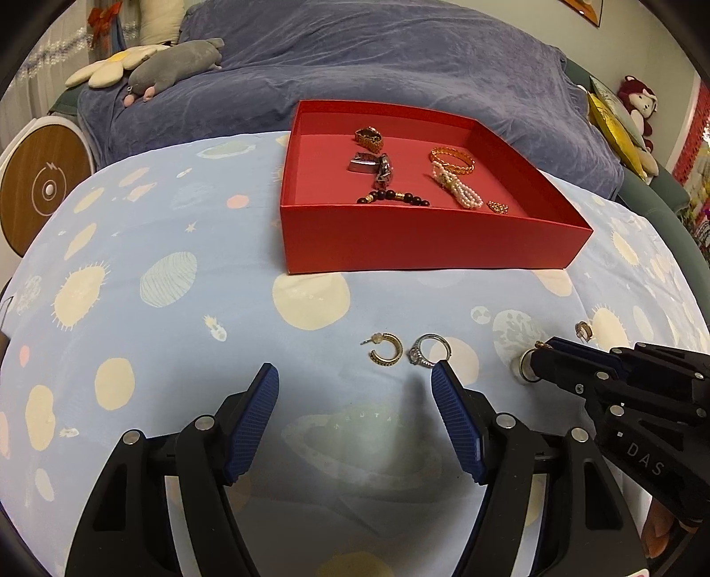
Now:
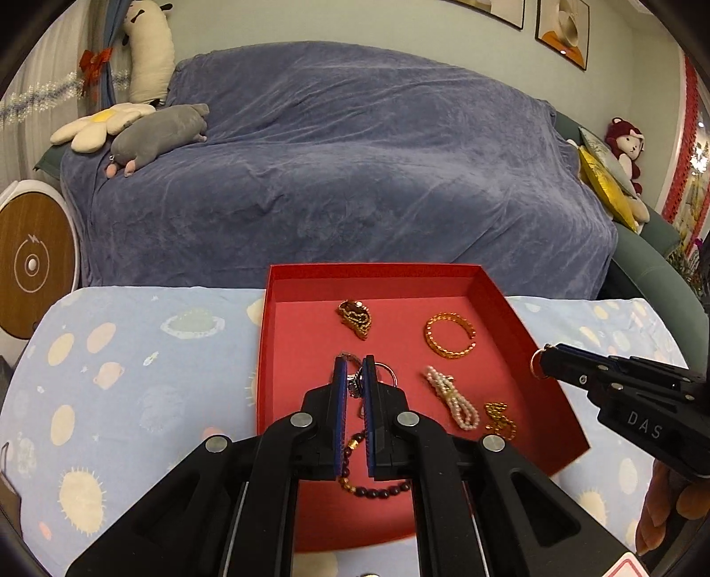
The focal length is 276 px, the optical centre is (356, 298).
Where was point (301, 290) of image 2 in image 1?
[323, 122]
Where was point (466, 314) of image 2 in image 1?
[466, 152]
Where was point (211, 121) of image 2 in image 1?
[226, 54]
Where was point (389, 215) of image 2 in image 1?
hidden
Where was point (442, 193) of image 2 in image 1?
[449, 104]
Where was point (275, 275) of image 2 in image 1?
[303, 109]
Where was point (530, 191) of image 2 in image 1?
[536, 117]
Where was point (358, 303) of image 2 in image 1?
[372, 128]
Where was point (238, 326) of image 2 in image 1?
[268, 146]
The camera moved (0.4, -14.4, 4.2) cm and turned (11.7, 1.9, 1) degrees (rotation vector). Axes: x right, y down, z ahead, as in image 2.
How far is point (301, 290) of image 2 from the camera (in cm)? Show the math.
Match in image 1: (323, 122)
Lens distortion: too large to triangulate
Depth ≈ 28.3 cm
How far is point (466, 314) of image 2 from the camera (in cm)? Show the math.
Match in image 1: (466, 152)
Lens distortion: too large to triangulate
Depth ≈ 31.0 cm
